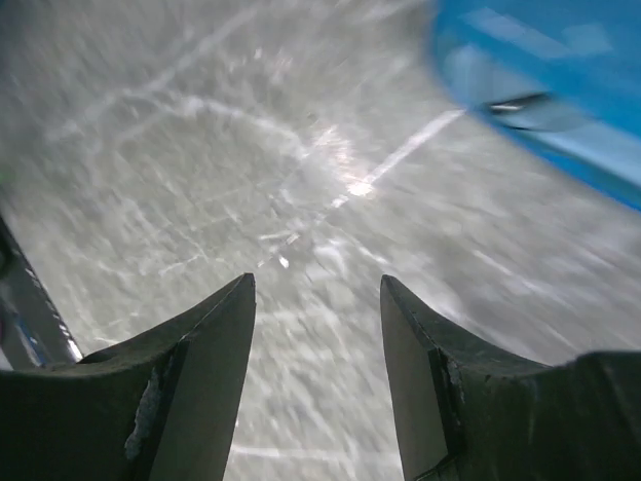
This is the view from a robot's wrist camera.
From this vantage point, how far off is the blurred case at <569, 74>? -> Roughly 17 cm.
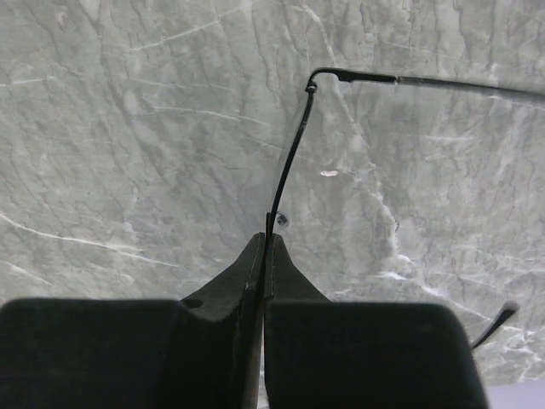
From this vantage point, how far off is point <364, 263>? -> Roughly 21 cm.
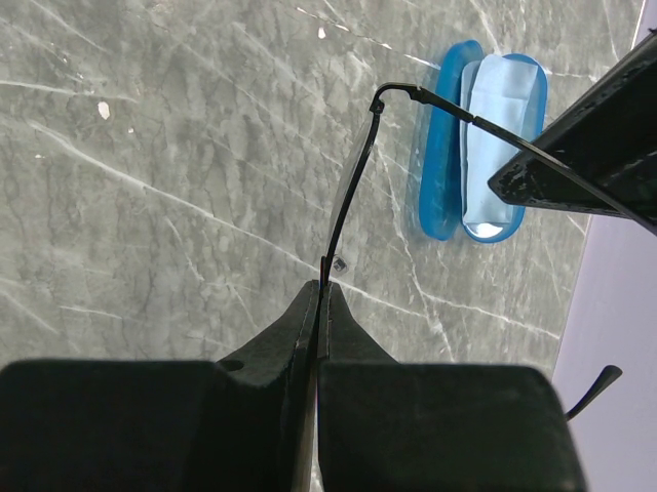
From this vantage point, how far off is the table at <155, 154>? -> Roughly 22 cm.
